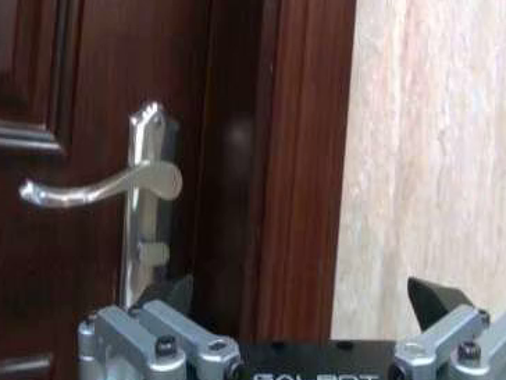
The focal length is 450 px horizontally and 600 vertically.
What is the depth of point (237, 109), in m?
0.40
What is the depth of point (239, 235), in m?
0.38
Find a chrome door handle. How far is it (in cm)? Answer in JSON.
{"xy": [156, 176], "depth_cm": 37.2}
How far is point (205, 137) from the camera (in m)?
0.43
